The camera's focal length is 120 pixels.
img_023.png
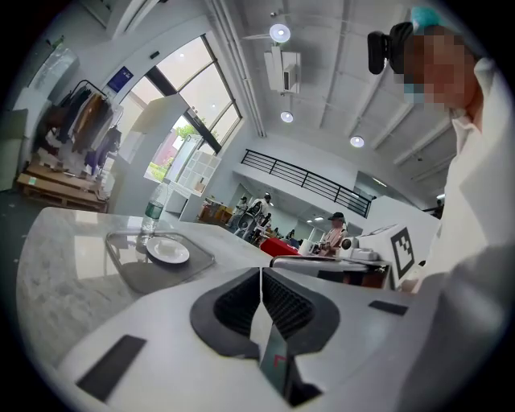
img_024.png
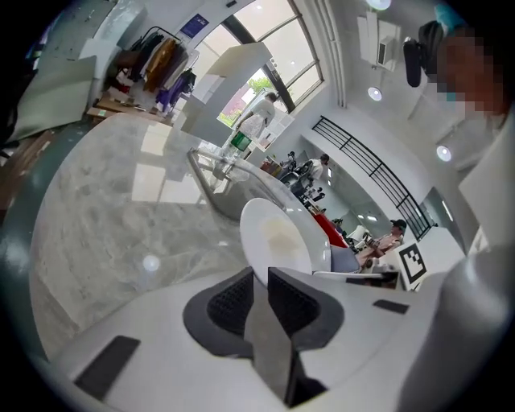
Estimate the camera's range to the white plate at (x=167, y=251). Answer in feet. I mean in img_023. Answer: About 1.1 feet.
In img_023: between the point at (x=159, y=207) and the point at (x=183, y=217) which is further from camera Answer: The point at (x=183, y=217).
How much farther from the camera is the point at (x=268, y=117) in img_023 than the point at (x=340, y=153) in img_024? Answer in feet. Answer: 5.7 feet.
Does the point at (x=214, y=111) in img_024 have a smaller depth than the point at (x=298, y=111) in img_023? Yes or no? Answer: Yes.
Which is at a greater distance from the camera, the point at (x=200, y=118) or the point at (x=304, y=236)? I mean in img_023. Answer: The point at (x=304, y=236).
